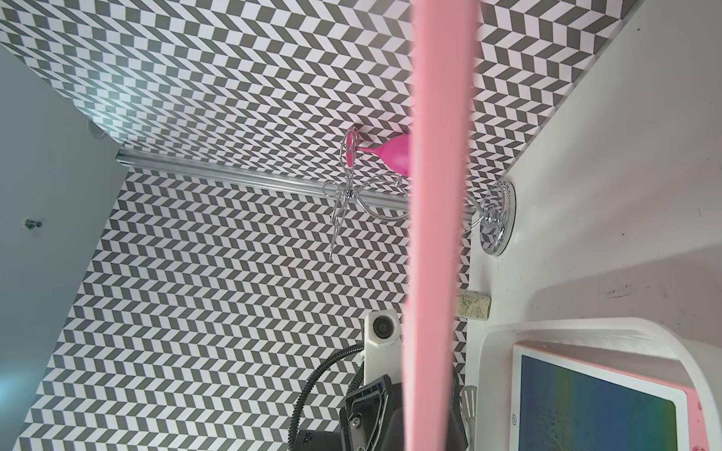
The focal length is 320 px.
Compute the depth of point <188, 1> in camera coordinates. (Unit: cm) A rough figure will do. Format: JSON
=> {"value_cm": 43}
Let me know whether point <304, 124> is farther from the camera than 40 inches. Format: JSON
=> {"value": false}
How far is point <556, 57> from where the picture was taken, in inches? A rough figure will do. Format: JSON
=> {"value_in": 15}
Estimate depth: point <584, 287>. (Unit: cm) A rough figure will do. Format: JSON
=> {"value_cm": 32}
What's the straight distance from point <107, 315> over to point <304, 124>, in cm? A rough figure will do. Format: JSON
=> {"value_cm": 63}
